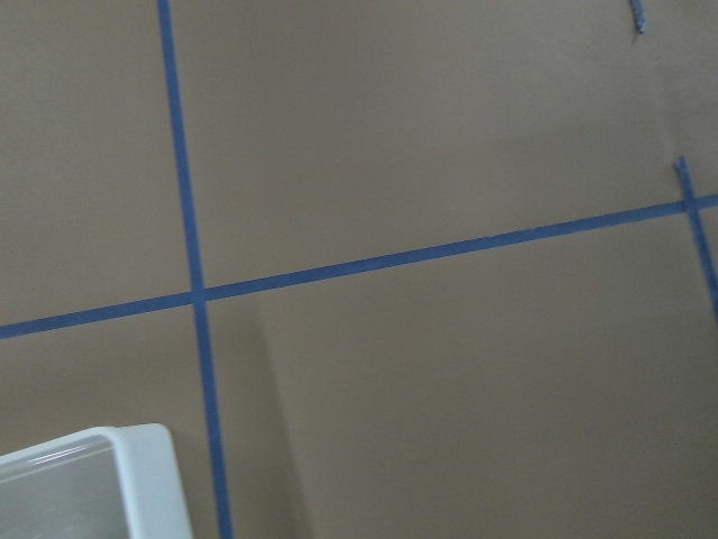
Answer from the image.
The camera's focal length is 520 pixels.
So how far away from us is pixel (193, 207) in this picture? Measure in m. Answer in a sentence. Pixel (193, 207) has a depth from the camera of 0.415 m.
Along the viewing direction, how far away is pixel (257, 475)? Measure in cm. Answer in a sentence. In camera coordinates, pixel (257, 475) has a depth of 38.3 cm.
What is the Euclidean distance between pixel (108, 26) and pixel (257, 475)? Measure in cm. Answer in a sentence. The vector from pixel (108, 26) to pixel (257, 475) has a length of 38.6 cm.
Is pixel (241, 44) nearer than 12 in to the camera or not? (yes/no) No
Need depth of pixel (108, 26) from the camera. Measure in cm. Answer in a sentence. In this image, the depth of pixel (108, 26) is roughly 43.8 cm.
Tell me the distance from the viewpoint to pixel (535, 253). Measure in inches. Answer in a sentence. Seen from the camera, pixel (535, 253) lies at a depth of 16.3 in.
